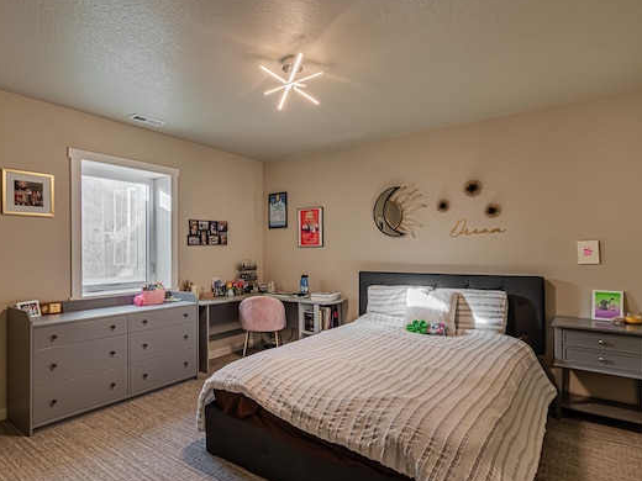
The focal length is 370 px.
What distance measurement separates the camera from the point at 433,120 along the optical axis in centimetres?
366

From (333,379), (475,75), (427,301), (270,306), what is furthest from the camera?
(270,306)

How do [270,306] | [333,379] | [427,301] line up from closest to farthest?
[333,379]
[427,301]
[270,306]

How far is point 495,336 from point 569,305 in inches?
27.6

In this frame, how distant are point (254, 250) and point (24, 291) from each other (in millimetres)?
2689

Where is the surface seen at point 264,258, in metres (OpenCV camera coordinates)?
(-0.80, 0.25, 5.20)

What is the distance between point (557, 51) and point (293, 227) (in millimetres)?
3266

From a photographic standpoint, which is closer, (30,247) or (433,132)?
(30,247)

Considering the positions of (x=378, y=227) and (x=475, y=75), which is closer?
(x=475, y=75)

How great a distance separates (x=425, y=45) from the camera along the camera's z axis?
231 centimetres

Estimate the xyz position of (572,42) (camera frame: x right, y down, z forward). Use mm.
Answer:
(1500, -1187, 2339)

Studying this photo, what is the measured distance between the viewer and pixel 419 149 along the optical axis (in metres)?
4.00

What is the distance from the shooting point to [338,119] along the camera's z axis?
358 cm

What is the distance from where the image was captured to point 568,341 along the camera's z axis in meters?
2.88

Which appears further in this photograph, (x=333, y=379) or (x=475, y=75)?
(x=475, y=75)

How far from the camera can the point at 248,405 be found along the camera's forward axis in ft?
7.04

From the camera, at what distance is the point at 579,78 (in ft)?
9.29

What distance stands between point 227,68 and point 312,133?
5.22 ft

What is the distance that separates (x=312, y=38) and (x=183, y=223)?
2654 millimetres

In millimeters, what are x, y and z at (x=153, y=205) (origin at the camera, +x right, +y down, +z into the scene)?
(-1885, -394, 4086)

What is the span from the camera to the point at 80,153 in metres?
3.24

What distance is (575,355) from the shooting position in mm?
2852

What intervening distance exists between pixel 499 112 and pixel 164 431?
3858 mm
